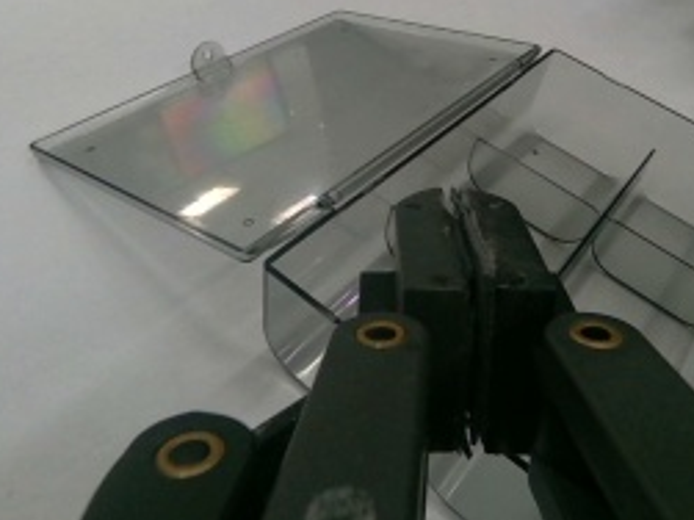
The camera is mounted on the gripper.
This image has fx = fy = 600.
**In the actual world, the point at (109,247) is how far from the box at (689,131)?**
233 millimeters

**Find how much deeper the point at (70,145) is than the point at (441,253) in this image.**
155 millimeters

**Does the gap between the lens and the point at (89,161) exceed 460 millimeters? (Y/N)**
N

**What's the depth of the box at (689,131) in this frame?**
239 millimeters

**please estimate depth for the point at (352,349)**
72 millimeters

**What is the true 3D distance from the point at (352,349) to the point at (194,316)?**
140 millimeters

